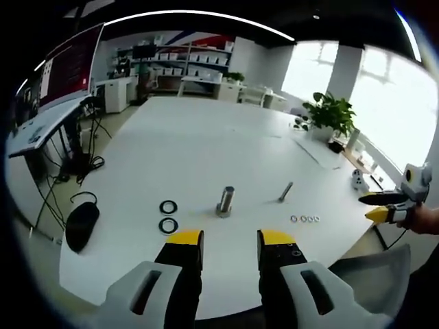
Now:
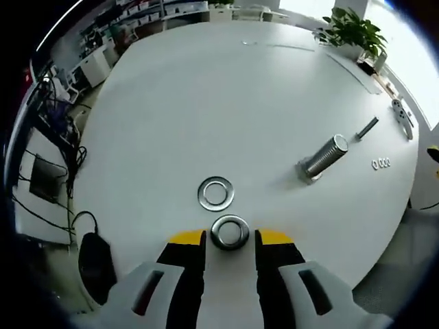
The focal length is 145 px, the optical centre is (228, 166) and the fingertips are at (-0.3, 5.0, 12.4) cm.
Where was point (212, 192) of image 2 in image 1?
[167, 207]
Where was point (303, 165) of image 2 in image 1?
[218, 204]
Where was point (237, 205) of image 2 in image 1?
[177, 216]
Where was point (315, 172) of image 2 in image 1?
[223, 209]
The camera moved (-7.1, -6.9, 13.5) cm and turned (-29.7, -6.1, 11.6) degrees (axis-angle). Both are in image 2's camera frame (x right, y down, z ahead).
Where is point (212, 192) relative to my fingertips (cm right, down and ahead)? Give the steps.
Same point in image 1: (167, 207)
Lens distortion: too large to triangulate
Estimated depth ~ 14.7 cm
Right of the camera = (x - centre x) * depth / focal length = (212 - 228) * 14.7 / 145 = -1.6 cm
Down from the camera = (y - centre y) * depth / focal length = (192 - 166) * 14.7 / 145 = 2.6 cm
From the fingertips = (right, down, depth) - fingertips = (-1.6, 2.6, 14.7) - (-0.3, 5.0, 12.4) = (-1.3, -2.4, 2.3) cm
Between the fingers? no
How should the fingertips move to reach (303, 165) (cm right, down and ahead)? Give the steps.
Same point in image 1: (218, 204)
Lens distortion: too large to triangulate
Estimated depth ~ 14.9 cm
Right of the camera ~ 8.5 cm
Down from the camera ~ -0.1 cm
From the fingertips = (right, down, depth) - fingertips = (8.5, -0.1, 14.9) - (-0.3, 5.0, 12.4) = (8.8, -5.1, 2.5) cm
Between the fingers? no
